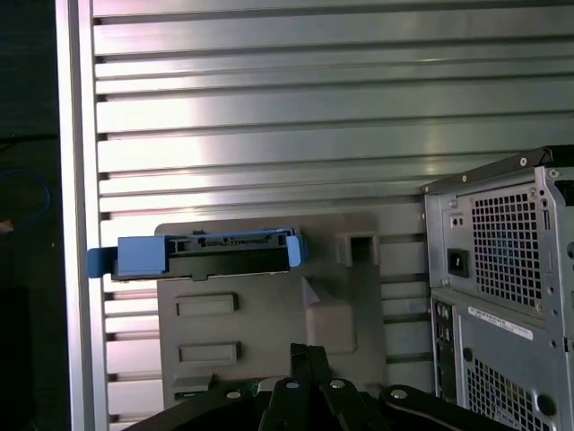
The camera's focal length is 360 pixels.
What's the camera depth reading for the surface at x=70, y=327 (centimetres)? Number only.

34.6

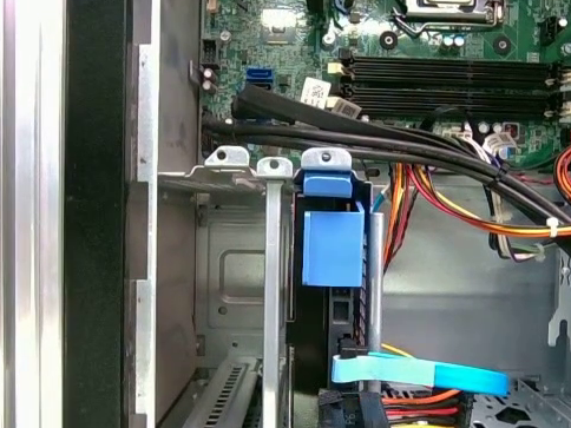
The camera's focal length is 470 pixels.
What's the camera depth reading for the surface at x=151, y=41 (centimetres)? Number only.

15.7

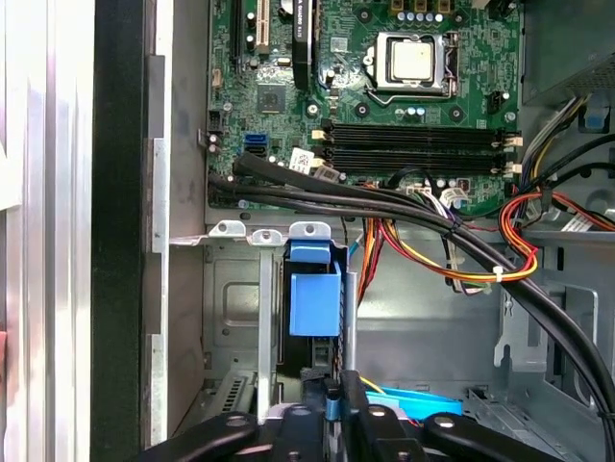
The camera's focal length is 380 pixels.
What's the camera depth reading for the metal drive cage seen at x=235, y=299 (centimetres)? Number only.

31.4

